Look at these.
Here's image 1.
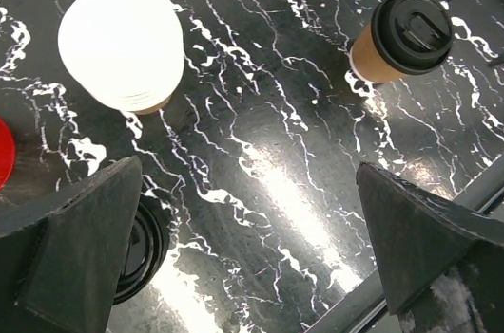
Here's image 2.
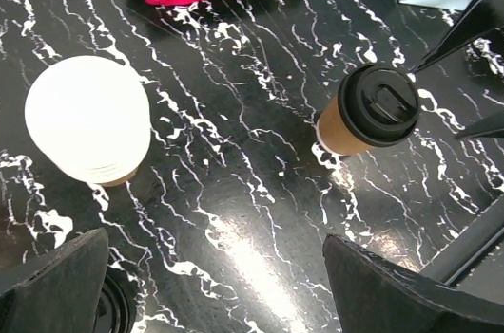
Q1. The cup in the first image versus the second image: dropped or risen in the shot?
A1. risen

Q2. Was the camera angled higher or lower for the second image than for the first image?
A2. higher

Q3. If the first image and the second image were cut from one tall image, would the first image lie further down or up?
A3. down

